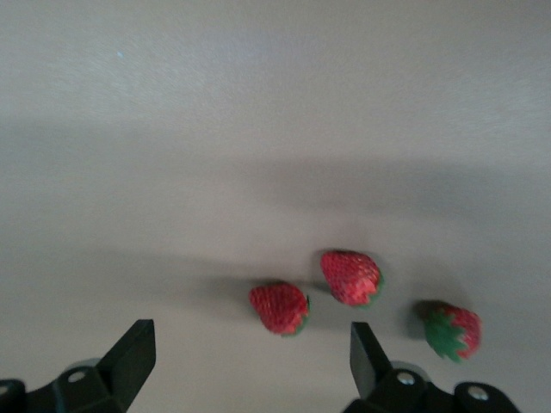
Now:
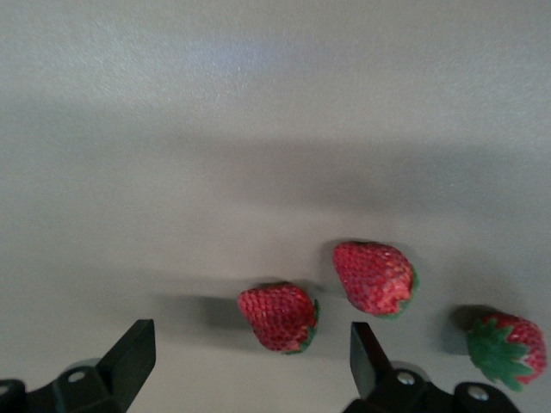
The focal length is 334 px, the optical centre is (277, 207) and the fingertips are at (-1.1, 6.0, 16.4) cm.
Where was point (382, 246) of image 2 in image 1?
[357, 254]
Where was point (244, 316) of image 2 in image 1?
[253, 306]
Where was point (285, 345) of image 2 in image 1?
[284, 328]
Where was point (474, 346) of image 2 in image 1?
[428, 330]
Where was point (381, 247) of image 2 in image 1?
[356, 255]
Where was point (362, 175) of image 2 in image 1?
[349, 190]
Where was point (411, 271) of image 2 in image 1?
[378, 273]
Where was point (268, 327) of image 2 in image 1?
[271, 315]
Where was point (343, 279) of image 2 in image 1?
[327, 278]
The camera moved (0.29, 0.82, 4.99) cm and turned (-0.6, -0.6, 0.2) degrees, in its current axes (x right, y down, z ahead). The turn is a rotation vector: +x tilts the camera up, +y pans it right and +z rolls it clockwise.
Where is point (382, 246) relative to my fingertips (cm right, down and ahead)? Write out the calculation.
Match in image 1: (357, 254)
Lens distortion: small
With the camera's turn undone = (357, 254) rotated by (0.6, 0.6, -0.2) degrees = (361, 250)
Disparity in x = 361 - 382 = -21 px
Pixels from centre = 361 - 277 = 84 px
Depth = (focal length × move right - pixels from centre × move ahead) / disparity = (334 × 0.29 - 84 × 4.99) / (-21) = (96.86 - 419.16) / (-21) = -322.3 / (-21) = 15.3 cm
Right of the camera = (x - centre x) × depth / focal length = (382 - 277) × 15.3 / 334 = 4.8 cm
Down from the camera = (y - centre y) × depth / focal length = (246 - 207) × 15.3 / 334 = 1.8 cm
Offset = (right, down, depth) - fingertips = (4.8, 1.8, 15.3) - (-1.1, 6.0, 16.4) = (5.9, -4.2, -1.1) cm
Is that point where the fingertips would close? no
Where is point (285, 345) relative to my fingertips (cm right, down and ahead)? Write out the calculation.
Match in image 1: (284, 328)
Lens distortion: small
With the camera's turn undone = (284, 328) rotated by (0.6, 0.6, -0.2) degrees = (288, 324)
Disparity in y = 324 - 345 = -21 px
Pixels from centre = 324 - 207 = 117 px
Depth = (focal length × move down - pixels from centre × move ahead) / disparity = (334 × 0.82 - 117 × 4.99) / (-21) = (273.88 - 583.83) / (-21) = -309.95 / (-21) = 14.8 cm
Right of the camera = (x - centre x) × depth / focal length = (285 - 277) × 14.8 / 334 = 0.4 cm
Down from the camera = (y - centre y) × depth / focal length = (345 - 207) × 14.8 / 334 = 6.1 cm
Offset = (right, down, depth) - fingertips = (0.4, 6.1, 14.8) - (-1.1, 6.0, 16.4) = (1.5, 0.1, -1.6) cm
Is that point where the fingertips would close? yes
